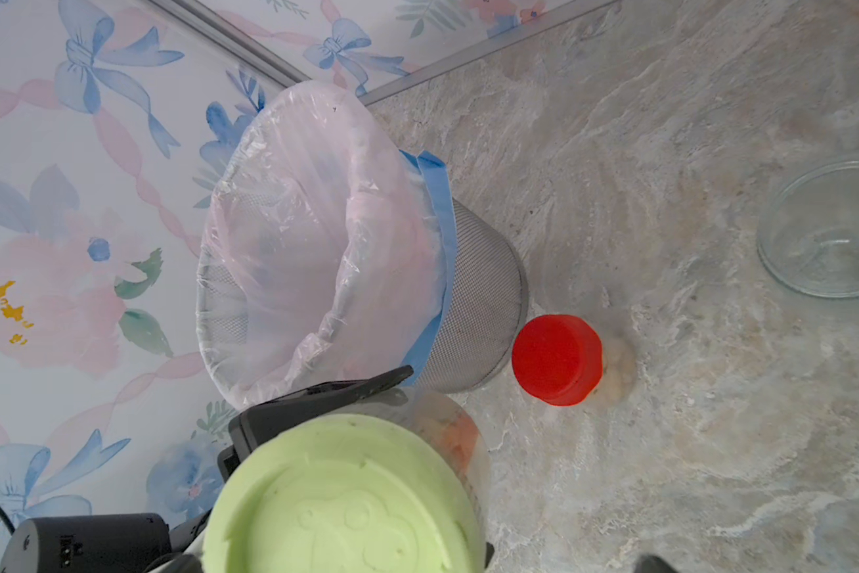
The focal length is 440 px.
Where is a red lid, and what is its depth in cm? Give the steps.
Location: (559, 368)
Endpoints: (511, 360), (601, 360)
Apparent size = 601 − 511 = 90 px
Actual size ≈ 7.2 cm
Distance from the camera = focal length × actual size / apparent size = 440 × 7.2 / 90 = 35.2 cm
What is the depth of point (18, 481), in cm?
56.1
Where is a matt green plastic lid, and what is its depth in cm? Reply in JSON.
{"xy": [344, 570], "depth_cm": 10.8}
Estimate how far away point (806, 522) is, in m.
0.34
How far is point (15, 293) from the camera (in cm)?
55.5
